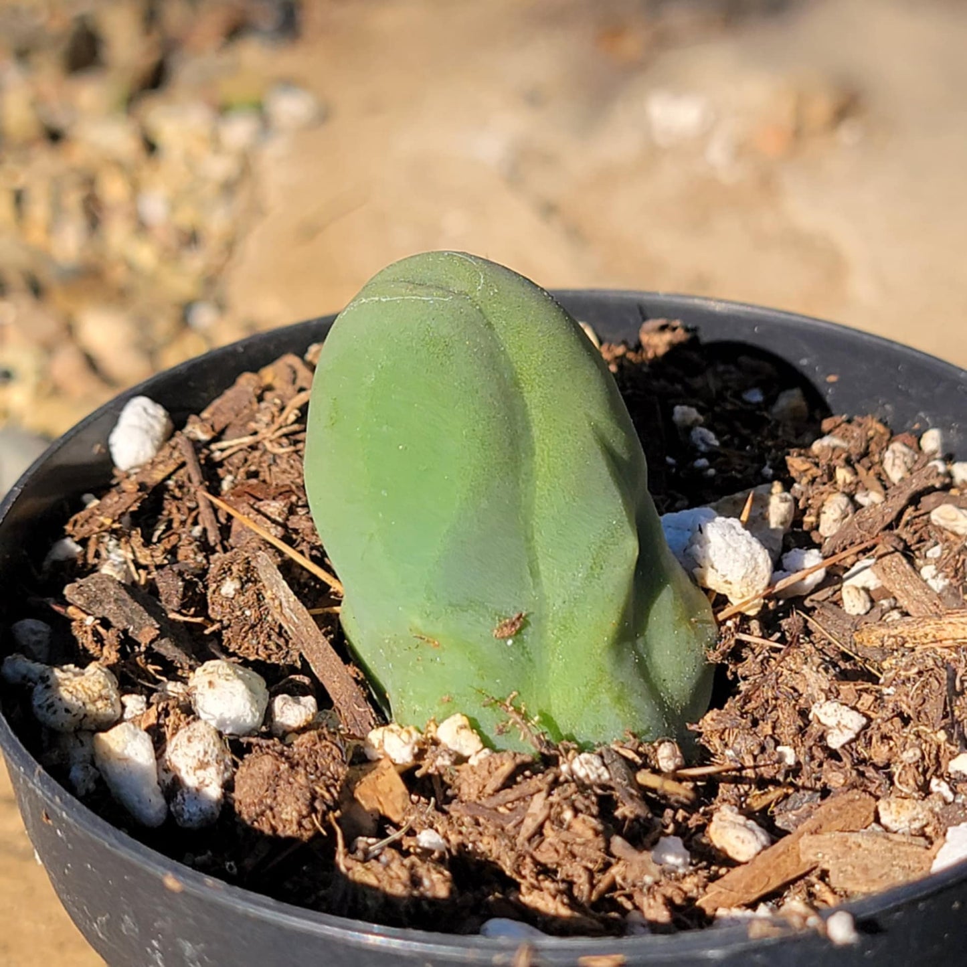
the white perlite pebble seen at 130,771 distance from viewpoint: 16.1 cm.
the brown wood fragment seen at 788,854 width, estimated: 0.4 cm.
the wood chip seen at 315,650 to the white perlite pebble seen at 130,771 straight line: 2.4 cm.
